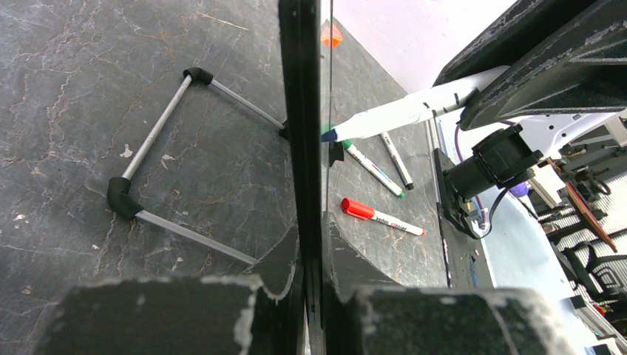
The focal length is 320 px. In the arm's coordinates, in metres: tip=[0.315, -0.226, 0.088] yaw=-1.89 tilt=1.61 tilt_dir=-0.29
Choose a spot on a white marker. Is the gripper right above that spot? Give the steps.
White marker: pixel (404, 173)
Spot straight below the gripper: (314, 218)
Gap right in the image ≈ 0.230 m
Gap up in the image ≈ 0.229 m
Image right, in the arm's axes = (cos(yaw), sin(yaw)) = (cos(-1.89), sin(-1.89)) = (-0.314, -0.949)
Image up, in the arm's axes = (-sin(yaw), cos(yaw)) = (0.949, -0.314)
Move = gap right * image right + gap up * image up = 0.230 * (-0.314, -0.949) + 0.229 * (0.949, -0.314) = (0.145, -0.290) m
Target = tip + move = (0.315, -0.226) + (0.145, -0.290) = (0.460, -0.516) m
Distance to move = sqrt(0.145^2 + (-0.290)^2) = 0.324 m
Lined up (within 0.02 m)? 0.324 >= 0.02, so no
